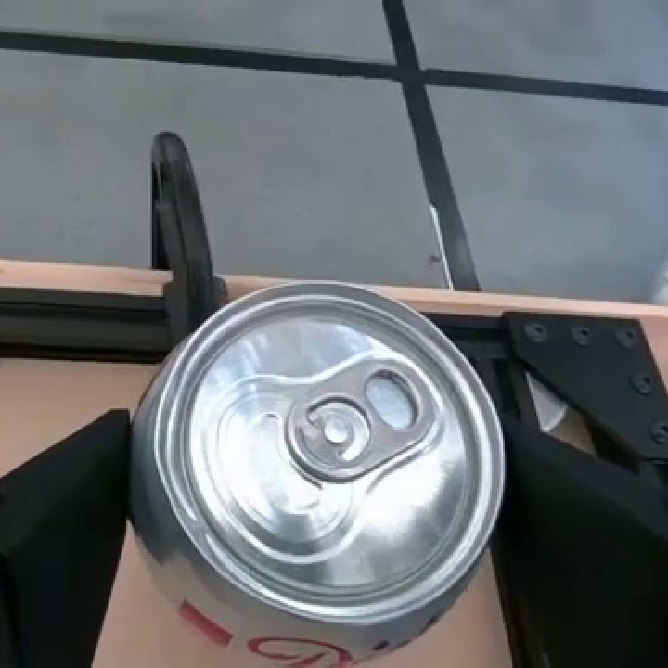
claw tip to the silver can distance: 2.1 cm
